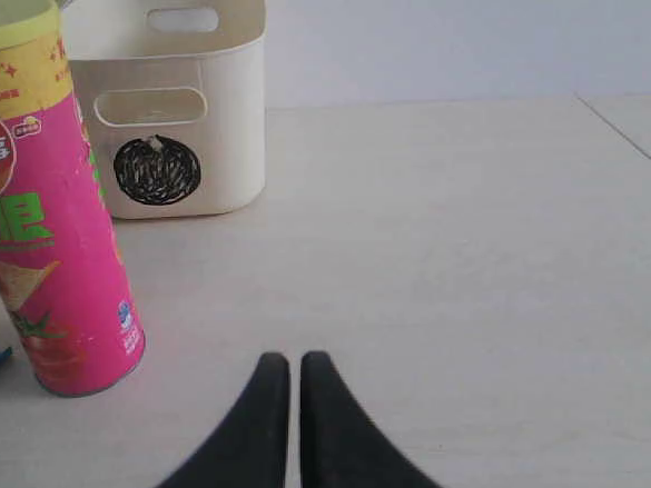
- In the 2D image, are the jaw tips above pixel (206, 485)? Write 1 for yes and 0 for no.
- 1.
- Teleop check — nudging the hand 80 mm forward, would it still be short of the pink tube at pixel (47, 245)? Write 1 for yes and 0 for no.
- 1
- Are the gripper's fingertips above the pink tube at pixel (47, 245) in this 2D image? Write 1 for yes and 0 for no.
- 0.
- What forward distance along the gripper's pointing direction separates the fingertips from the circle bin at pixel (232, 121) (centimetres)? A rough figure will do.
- The axial distance from the jaws to the circle bin at pixel (232, 121) is 33 cm.
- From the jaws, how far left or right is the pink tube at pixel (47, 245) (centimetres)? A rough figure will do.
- The arm's lateral step to align the jaws with the pink tube at pixel (47, 245) is 12 cm to the left.
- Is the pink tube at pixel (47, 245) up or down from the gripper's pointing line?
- To aim directly at the pink tube at pixel (47, 245), the end effector must shift, in its own frame, down.
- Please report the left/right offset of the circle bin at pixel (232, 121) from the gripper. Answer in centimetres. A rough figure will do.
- The side-to-side move that centers the gripper on the circle bin at pixel (232, 121) is 5 cm to the left.
